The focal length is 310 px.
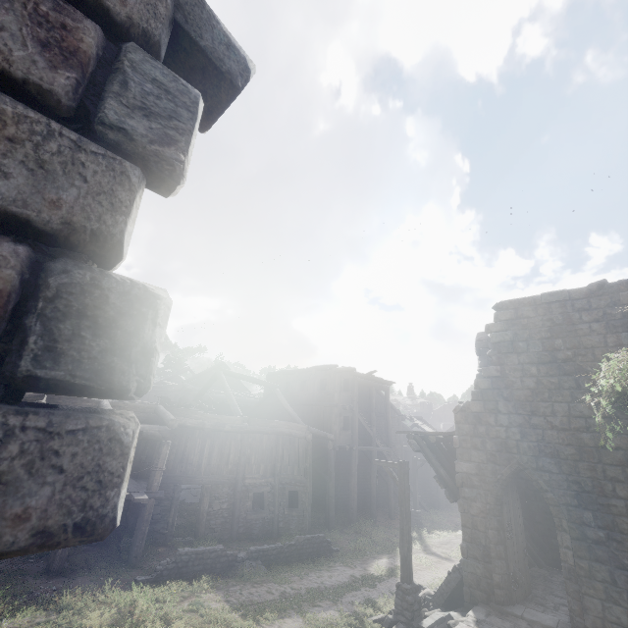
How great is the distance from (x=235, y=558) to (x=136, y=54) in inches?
609

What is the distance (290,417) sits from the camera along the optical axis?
21859 mm

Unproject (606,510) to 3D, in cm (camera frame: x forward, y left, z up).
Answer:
(862, -804, -540)

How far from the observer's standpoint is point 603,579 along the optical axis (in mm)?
8297

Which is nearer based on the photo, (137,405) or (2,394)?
(2,394)

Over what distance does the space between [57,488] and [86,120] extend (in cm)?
112

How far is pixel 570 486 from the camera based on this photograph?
9.23 meters

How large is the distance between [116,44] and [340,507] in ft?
91.0

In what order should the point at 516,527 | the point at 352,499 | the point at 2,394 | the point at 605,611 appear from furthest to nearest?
the point at 352,499
the point at 516,527
the point at 605,611
the point at 2,394

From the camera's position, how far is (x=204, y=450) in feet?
52.0

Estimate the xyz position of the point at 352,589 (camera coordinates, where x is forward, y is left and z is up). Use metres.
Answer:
(11.72, -1.45, -10.27)

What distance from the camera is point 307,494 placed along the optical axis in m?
19.1

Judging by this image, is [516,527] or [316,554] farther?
[316,554]

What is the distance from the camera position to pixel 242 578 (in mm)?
11445

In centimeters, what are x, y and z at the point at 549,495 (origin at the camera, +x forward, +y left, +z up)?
(946, -708, -545)

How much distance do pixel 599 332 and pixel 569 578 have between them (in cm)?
709

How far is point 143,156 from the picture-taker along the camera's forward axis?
3.75ft

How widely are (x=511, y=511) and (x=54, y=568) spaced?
1486 centimetres

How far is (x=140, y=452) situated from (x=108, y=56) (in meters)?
16.3

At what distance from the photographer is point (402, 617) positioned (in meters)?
9.68

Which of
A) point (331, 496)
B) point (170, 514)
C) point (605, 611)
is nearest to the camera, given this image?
point (605, 611)

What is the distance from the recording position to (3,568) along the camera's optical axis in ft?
31.7

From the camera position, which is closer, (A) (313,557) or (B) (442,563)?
(A) (313,557)
